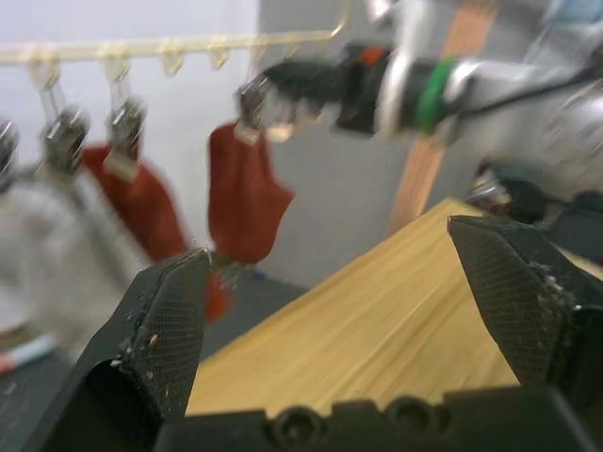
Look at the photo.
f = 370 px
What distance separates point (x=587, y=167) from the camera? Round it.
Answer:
9 inches
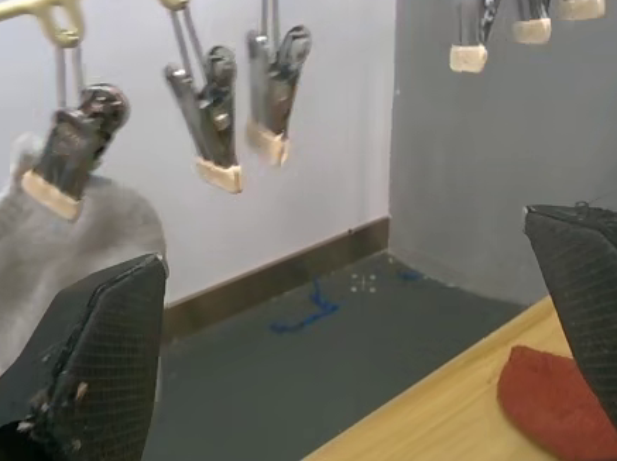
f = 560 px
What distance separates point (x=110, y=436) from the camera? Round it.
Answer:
3 inches
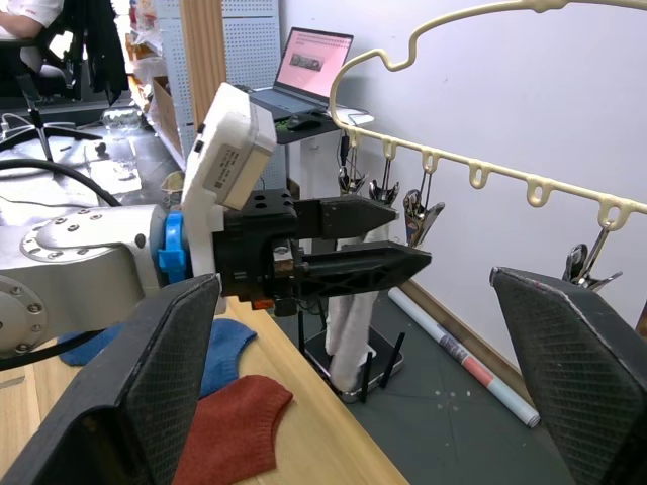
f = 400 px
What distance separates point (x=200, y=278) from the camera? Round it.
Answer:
4 inches
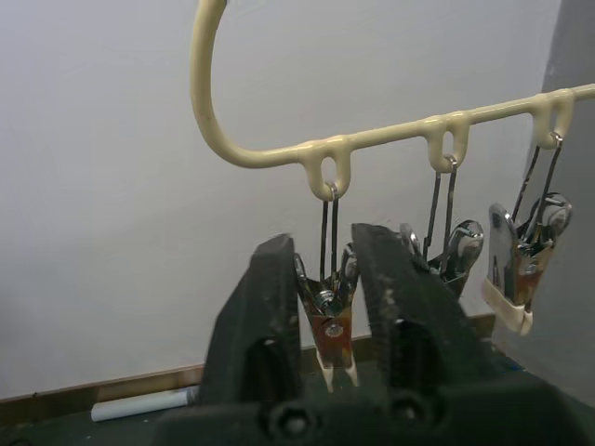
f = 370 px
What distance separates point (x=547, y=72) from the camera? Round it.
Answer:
32 inches
